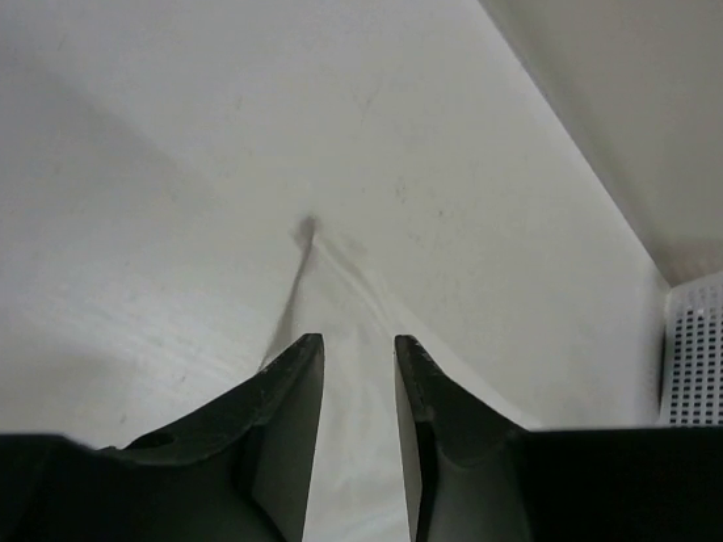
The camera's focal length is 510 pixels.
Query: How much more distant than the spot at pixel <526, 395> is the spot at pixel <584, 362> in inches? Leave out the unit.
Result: 3.2
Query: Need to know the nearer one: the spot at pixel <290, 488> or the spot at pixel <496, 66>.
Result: spot at pixel <290, 488>
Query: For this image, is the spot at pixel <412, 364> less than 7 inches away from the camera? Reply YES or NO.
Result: YES.
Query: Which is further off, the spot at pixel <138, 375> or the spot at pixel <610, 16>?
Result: spot at pixel <610, 16>
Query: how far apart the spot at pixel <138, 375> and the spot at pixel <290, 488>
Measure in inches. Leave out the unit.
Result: 5.4
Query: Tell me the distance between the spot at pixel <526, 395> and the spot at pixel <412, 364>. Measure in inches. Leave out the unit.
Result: 13.4
